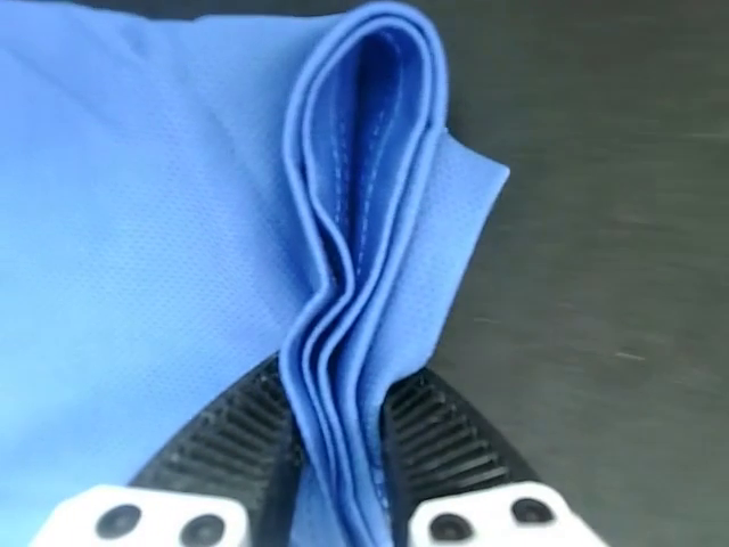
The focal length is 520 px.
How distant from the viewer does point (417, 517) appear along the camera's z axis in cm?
7.5

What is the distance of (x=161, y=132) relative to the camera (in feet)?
0.413

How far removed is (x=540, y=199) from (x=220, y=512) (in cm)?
10.2

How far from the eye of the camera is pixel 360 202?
117 millimetres

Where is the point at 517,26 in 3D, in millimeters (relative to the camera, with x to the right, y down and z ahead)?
(37, -57, 123)

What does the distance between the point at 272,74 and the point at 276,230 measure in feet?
0.120

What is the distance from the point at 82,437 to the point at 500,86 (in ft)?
0.461

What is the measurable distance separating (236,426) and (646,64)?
4.80 inches

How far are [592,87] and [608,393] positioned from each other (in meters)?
0.081

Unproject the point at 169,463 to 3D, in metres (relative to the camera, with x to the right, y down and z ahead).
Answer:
(-0.031, 0.032, 0.086)

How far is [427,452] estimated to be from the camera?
0.091 meters

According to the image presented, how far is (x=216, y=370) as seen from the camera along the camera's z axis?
13.4 centimetres

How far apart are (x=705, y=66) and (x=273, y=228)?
11.0 cm

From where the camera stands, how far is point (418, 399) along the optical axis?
10.5 cm

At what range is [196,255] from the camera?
130 millimetres

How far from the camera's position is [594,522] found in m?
0.152

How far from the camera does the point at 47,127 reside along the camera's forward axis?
12.7 centimetres

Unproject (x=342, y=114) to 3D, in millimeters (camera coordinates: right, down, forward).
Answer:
(-4, -34, 116)
